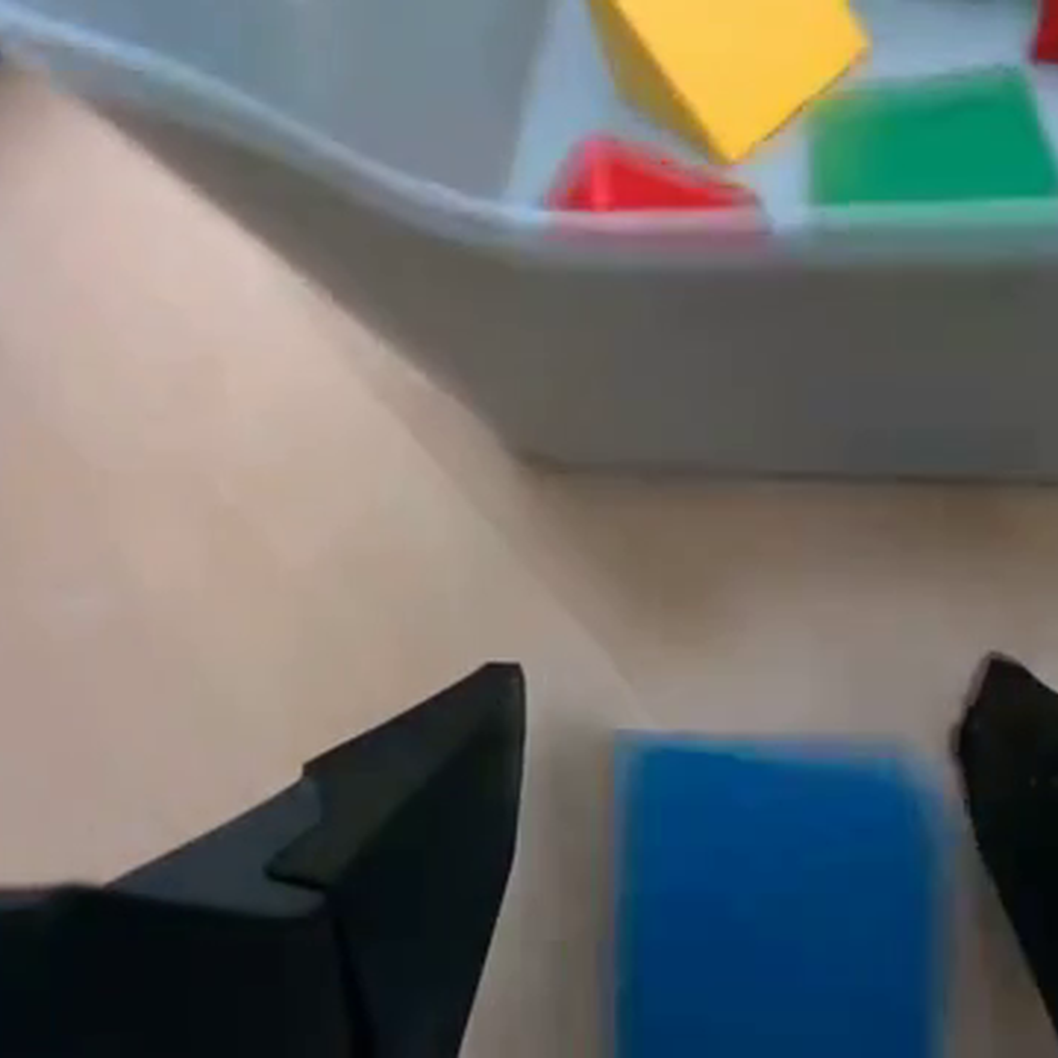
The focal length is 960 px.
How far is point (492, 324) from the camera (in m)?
0.09
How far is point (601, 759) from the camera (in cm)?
12.0
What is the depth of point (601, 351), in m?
0.09
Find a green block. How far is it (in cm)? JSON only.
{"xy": [938, 136], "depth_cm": 13.2}
